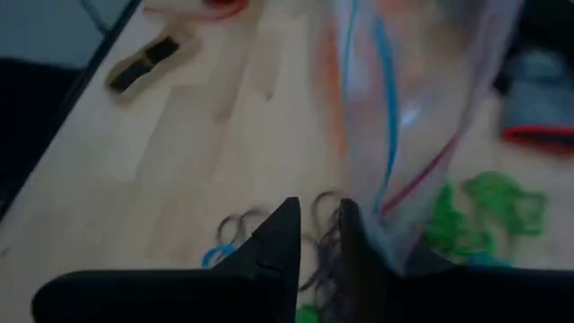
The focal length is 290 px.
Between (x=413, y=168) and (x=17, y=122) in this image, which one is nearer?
(x=413, y=168)

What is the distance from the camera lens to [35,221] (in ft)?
0.926

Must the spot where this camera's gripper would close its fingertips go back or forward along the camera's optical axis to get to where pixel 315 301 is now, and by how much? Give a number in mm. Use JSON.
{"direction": "forward", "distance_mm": 119}

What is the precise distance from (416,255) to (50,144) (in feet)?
1.333

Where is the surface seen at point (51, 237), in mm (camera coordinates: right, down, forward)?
(-226, 70, 272)

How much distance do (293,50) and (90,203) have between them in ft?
0.957

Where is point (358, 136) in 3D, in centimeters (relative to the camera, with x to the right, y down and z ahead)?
(7.1, -2.7, 30.6)

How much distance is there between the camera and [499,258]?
0.237 m

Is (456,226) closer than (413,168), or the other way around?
(456,226)

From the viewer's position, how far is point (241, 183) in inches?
11.32

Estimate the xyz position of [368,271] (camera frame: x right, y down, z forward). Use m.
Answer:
(0.020, 0.028, 0.074)

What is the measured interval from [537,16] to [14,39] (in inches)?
28.46

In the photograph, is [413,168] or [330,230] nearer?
[330,230]

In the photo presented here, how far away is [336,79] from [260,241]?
0.308 meters

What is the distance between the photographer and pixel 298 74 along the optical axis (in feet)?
1.173

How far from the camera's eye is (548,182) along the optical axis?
26.7cm

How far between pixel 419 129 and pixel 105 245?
32.8cm

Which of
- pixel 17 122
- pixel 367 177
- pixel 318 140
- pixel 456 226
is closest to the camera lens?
pixel 456 226

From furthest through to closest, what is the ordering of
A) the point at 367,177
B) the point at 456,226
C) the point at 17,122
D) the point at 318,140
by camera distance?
the point at 17,122 → the point at 318,140 → the point at 367,177 → the point at 456,226

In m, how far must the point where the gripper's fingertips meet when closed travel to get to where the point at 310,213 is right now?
0.160

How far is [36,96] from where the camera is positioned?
14.77 inches

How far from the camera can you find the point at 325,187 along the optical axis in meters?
0.279

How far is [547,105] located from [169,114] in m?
0.400

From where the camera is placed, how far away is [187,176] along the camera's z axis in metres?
0.296

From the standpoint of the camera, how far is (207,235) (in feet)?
0.863

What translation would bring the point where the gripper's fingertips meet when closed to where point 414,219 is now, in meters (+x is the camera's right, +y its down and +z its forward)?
(0.097, 0.031, 0.143)

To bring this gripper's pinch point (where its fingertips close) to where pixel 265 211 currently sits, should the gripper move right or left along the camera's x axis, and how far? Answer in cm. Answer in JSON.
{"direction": "left", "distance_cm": 3.4}
